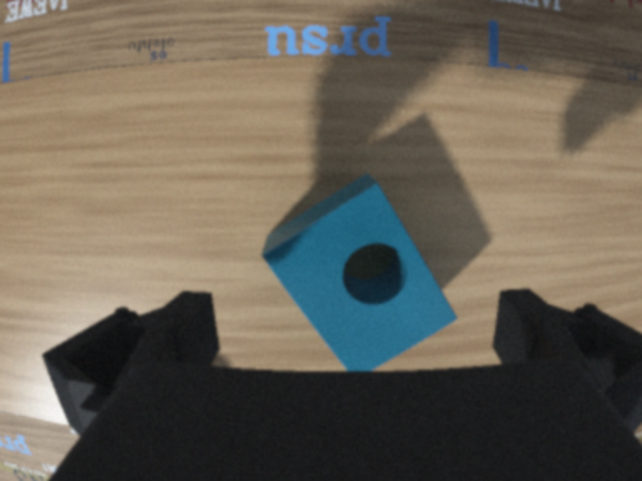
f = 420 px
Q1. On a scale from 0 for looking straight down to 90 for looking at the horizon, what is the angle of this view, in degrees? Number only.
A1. 17

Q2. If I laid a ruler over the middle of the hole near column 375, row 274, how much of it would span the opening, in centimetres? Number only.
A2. 3

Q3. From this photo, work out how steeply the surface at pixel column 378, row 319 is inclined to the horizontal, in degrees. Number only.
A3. 0

